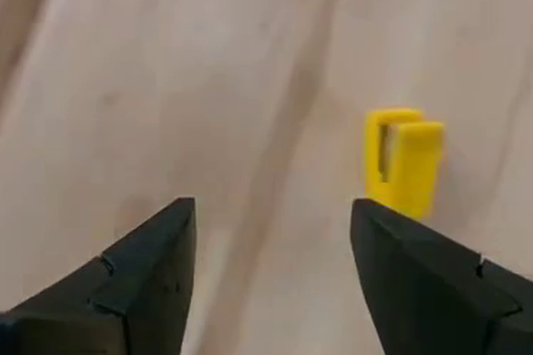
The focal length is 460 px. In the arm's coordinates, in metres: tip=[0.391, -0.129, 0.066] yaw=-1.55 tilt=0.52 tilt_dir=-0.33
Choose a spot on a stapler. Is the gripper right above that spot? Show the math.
Stapler: pixel (402, 161)
Going straight down, the gripper lands at: (231, 222)
Offset right in the picture ≈ 0.051 m
Offset up in the picture ≈ 0.019 m
Picture right, in the arm's axes = (cos(yaw), sin(yaw)) = (cos(-1.55), sin(-1.55)) = (0.021, -1.000)
Picture up, in the arm's axes = (-sin(yaw), cos(yaw)) = (1.000, 0.021)
Move = offset right * picture right + offset up * picture up = 0.051 * (0.021, -1.000) + 0.019 * (1.000, 0.021) = (0.020, -0.051) m
New position = tip + move = (0.391, -0.129) + (0.020, -0.051) = (0.411, -0.180) m
Distance to move = sqrt(0.020^2 + (-0.051)^2) = 0.055 m
Lined up (within 0.02 m)? 0.055 >= 0.02, so no
